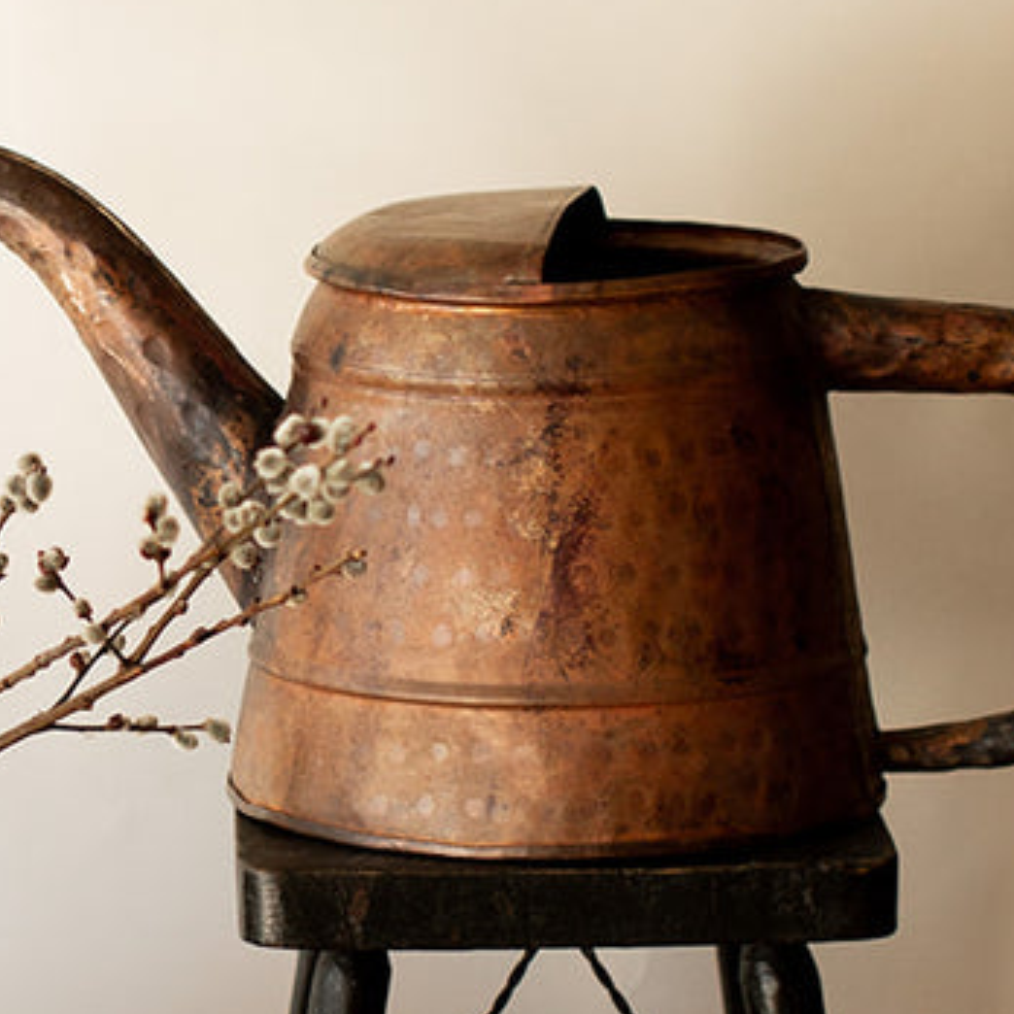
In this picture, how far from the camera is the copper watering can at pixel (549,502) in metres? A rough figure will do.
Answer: roughly 1.9 m
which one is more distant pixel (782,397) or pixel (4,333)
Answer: pixel (4,333)
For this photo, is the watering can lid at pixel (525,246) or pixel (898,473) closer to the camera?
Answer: the watering can lid at pixel (525,246)
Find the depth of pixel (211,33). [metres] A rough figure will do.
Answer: roughly 2.3 m
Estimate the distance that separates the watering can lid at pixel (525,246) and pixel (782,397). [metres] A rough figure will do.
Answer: roughly 0.1 m
